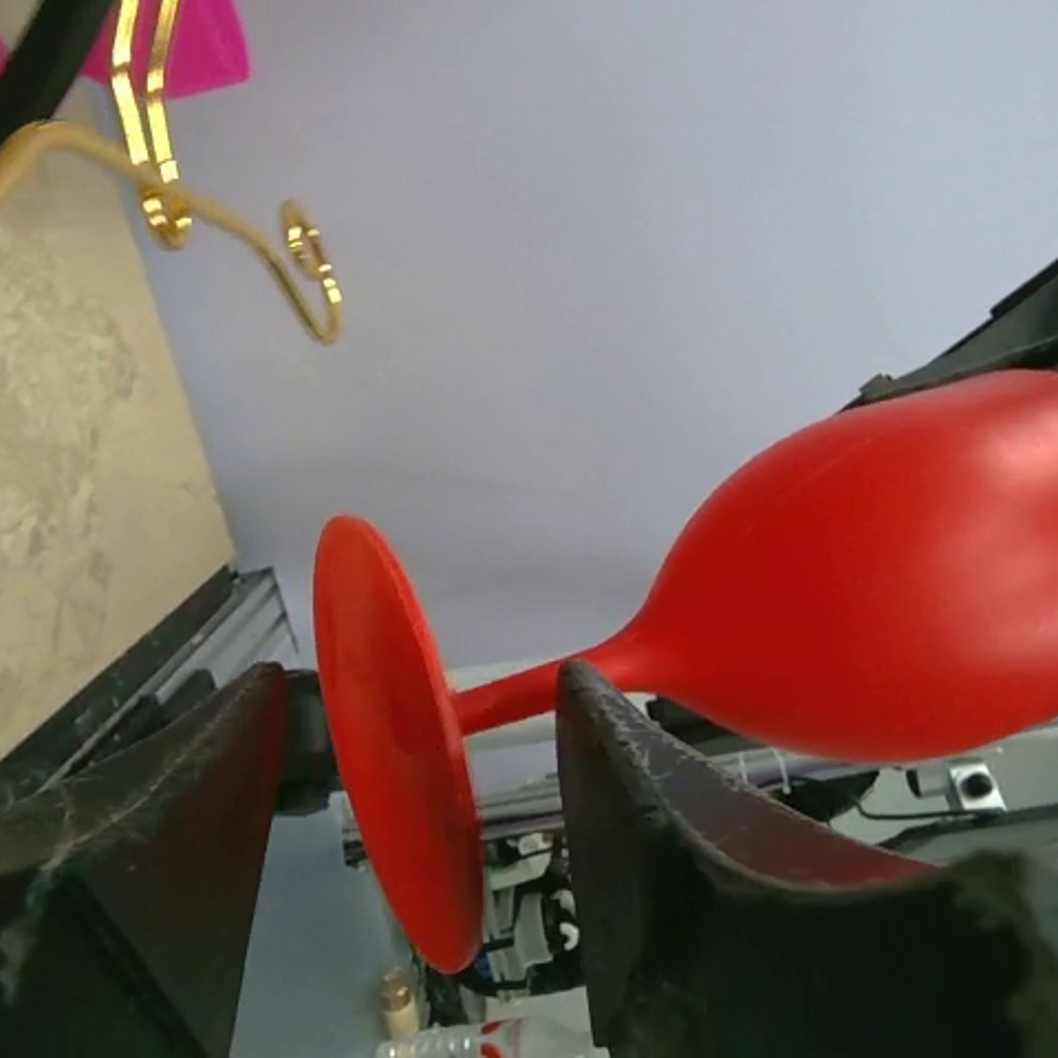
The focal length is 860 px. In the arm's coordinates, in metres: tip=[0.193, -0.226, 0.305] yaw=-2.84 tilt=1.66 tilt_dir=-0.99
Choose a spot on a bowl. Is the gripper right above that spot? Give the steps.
Bowl: at (920, 574)
Spot straight below the gripper: left of the image
Gap right in the image ≈ 0.018 m
Gap up in the image ≈ 0.017 m
Image right, in the arm's axes = (cos(yaw), sin(yaw)) = (cos(-2.84), sin(-2.84)) = (-0.955, -0.297)
Image up, in the arm's axes = (-sin(yaw), cos(yaw)) = (0.297, -0.955)
Move = gap right × image right + gap up × image up = 0.018 × (-0.955, -0.297) + 0.017 × (0.297, -0.955) = (-0.012, -0.022) m
New position = tip + move = (0.193, -0.226) + (-0.012, -0.022) = (0.181, -0.248) m
Distance to move = √((-0.012)² + (-0.022)²) = 0.025 m
Lined up (within 0.02 m)? 0.025 ≥ 0.02, so no
